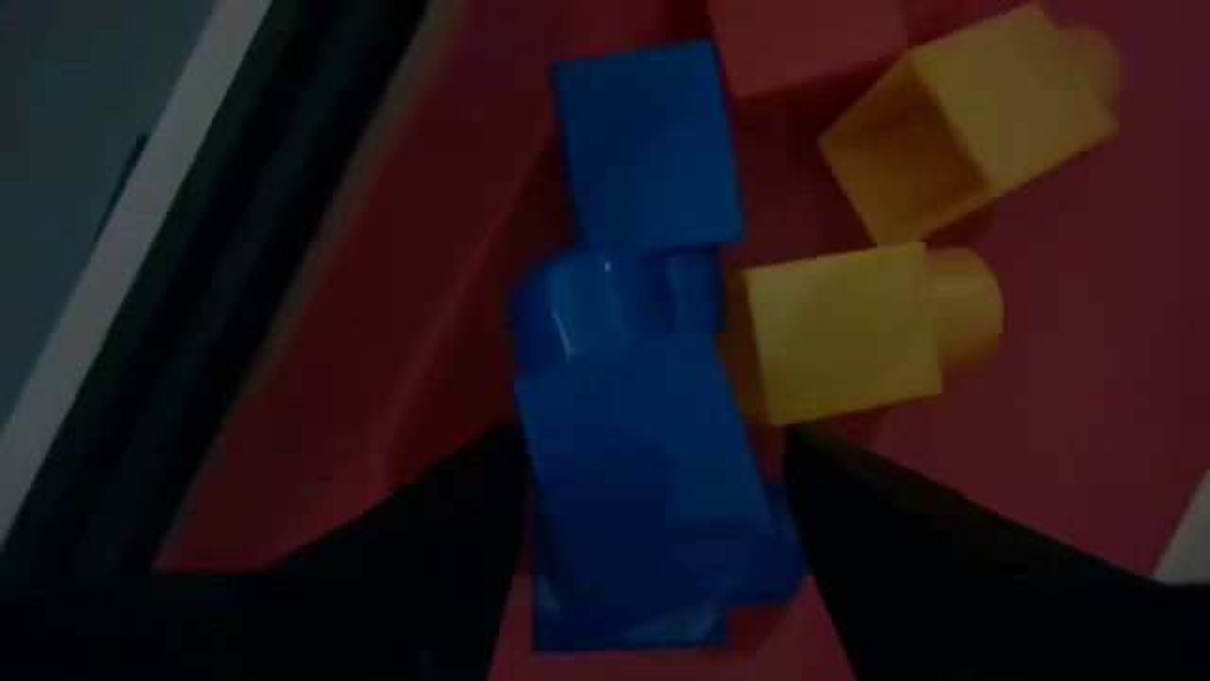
Along the camera's viewing axis, the small blue plastic brick near (639,101) is 11.0 cm out.
To fit around the small blue plastic brick near (639,101), the fingers should spread 3.0 cm.
